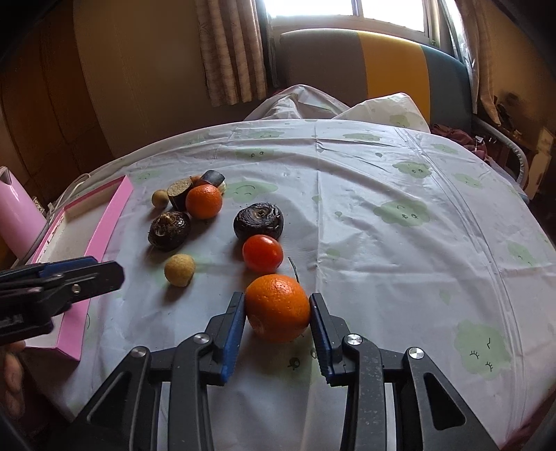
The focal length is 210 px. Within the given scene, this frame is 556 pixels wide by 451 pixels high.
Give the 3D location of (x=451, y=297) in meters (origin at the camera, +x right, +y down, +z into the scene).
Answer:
(0.140, 0.044, 0.123)

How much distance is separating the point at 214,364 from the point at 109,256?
0.222 metres

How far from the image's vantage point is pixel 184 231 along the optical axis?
195mm

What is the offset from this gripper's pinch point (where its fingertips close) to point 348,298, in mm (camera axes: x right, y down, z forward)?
(49, 3, 11)

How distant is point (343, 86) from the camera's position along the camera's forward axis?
0.766 meters

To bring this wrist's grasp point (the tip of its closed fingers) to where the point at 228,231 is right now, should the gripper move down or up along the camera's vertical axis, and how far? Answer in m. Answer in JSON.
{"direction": "up", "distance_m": 0.047}

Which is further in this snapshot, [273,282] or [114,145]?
[114,145]

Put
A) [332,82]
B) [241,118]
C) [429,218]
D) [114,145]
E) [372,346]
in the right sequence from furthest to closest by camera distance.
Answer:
[114,145]
[241,118]
[332,82]
[429,218]
[372,346]

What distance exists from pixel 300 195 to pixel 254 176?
78 mm

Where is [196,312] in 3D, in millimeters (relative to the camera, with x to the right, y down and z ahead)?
(-59, 52, 145)

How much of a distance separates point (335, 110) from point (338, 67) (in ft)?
1.154

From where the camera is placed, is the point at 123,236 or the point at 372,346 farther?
the point at 123,236

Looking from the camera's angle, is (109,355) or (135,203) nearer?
(109,355)

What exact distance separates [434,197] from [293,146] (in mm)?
224

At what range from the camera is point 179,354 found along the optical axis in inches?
2.60

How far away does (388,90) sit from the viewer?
0.738m

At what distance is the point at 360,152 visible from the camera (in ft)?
0.948

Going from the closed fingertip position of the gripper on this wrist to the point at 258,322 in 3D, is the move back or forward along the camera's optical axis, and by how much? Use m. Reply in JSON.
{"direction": "back", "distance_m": 0.022}

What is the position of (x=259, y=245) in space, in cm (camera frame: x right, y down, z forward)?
(-1.2, 0.2, 15.4)

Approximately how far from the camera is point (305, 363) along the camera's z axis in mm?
112

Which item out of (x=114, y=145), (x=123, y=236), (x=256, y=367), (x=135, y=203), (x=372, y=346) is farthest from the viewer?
(x=114, y=145)

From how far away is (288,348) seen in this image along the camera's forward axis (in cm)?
12.0

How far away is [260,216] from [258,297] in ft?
0.288

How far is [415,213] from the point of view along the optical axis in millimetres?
192

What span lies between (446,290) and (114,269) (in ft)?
0.792

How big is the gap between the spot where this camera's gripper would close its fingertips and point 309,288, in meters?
0.031

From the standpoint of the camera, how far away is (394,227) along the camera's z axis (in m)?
0.182
